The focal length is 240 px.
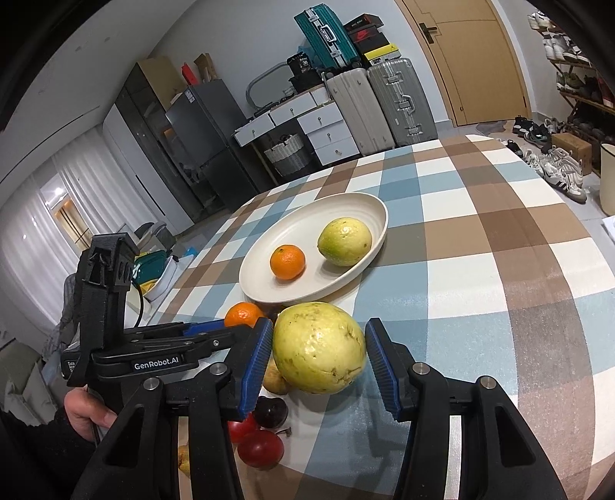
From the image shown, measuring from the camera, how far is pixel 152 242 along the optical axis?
3.971 ft

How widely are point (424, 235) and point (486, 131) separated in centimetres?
197.3

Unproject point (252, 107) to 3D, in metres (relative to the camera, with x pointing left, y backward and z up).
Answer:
(0.682, -1.971, 1.642)

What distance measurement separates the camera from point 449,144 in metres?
0.381

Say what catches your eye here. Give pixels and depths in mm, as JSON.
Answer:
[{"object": "cream oval plate", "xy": [308, 227], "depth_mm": 346}, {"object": "green-yellow guava", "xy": [345, 241], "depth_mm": 216}]

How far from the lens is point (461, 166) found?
30.0 cm

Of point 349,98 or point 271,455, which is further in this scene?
point 349,98

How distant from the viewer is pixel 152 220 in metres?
2.864

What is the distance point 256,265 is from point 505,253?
0.976ft

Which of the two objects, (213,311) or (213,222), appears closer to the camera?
(213,311)

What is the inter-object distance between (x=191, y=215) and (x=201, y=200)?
343mm

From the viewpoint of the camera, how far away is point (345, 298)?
220 mm

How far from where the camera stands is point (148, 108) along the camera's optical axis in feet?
5.556

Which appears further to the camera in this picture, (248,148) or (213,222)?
(213,222)

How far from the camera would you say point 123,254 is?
152 millimetres

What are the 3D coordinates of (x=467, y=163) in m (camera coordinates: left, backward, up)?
(-0.242, -0.300, 0.167)

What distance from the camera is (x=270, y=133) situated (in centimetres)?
212.8

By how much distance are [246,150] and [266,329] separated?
2.324 m
